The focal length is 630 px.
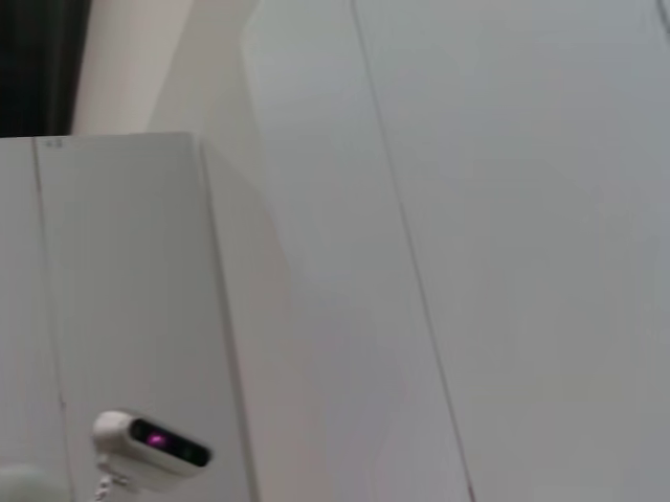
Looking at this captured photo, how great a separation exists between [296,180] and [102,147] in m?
0.731

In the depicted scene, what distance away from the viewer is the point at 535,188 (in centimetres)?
62.8

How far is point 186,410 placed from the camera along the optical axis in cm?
148.6

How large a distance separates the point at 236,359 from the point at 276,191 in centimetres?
55.7

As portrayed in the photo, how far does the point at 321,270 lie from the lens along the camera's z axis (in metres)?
1.031

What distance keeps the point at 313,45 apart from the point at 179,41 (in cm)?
85.5

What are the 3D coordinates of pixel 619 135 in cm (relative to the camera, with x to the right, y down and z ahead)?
(23.6, -10.1, 54.5)

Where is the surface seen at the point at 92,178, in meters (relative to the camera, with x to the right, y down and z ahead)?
(-0.606, -0.184, 1.553)

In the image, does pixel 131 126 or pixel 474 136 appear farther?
pixel 131 126

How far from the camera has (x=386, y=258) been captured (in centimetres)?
86.5

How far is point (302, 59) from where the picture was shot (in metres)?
1.025

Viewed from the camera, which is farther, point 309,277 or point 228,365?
point 228,365

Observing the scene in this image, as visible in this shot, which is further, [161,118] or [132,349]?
[161,118]

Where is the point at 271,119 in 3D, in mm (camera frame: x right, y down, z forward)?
(-127, -243, 1147)

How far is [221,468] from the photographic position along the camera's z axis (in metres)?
1.477

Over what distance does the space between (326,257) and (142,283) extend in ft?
2.250

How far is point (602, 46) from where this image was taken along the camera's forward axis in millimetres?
551

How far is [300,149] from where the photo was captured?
1054 millimetres

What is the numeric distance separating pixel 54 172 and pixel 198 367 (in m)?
0.580

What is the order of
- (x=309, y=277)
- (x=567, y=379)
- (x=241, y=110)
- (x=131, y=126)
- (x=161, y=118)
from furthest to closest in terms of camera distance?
(x=131, y=126) > (x=161, y=118) > (x=241, y=110) > (x=309, y=277) > (x=567, y=379)

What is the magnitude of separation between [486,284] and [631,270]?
0.589 feet

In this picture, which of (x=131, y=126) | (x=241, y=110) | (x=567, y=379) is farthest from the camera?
(x=131, y=126)

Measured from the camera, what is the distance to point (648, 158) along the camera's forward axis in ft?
1.718
